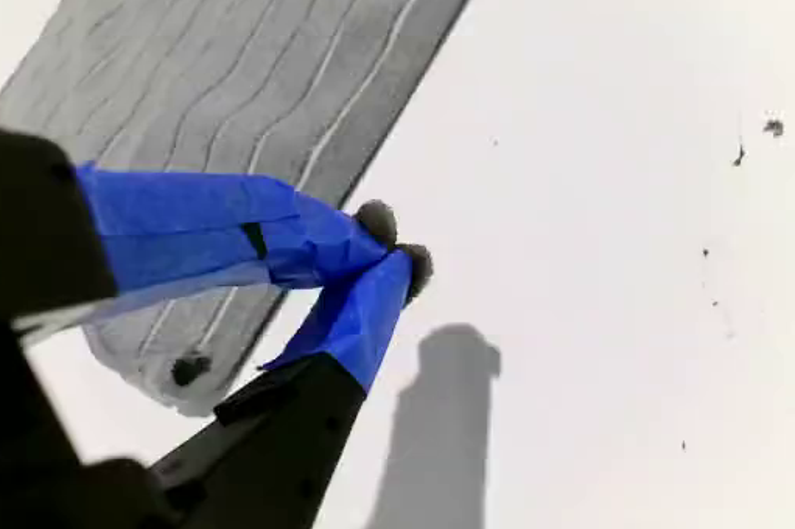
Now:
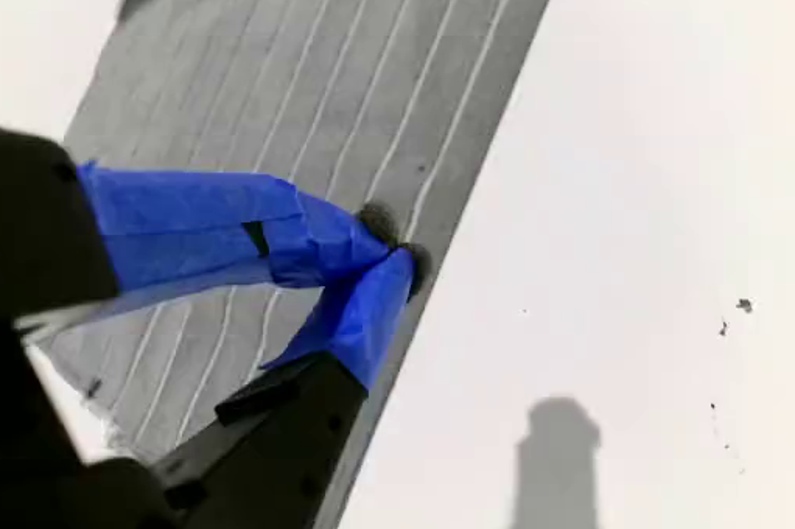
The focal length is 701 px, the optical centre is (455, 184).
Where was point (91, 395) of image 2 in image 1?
hidden
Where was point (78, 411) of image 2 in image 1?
hidden
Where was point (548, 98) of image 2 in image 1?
out of view
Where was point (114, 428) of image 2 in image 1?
hidden
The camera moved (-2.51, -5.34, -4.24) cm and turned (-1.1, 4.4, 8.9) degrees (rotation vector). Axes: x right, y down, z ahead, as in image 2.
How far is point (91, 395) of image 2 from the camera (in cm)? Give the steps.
In image 1: hidden, so can't triangulate
Estimated depth ≈ 33.9 cm
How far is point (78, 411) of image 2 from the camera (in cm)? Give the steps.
In image 1: hidden, so can't triangulate
Estimated depth ≈ 34.1 cm
